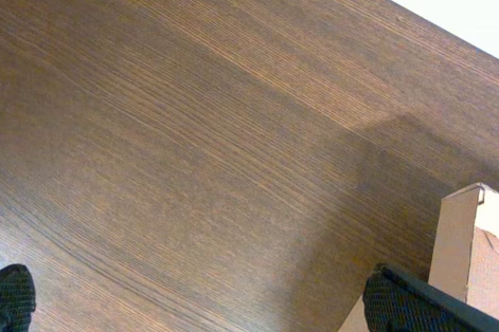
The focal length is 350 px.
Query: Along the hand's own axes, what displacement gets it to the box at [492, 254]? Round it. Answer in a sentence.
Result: Go 27 cm to the right, 15 cm down and 18 cm forward.
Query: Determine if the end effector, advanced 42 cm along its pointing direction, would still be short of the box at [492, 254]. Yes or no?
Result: No
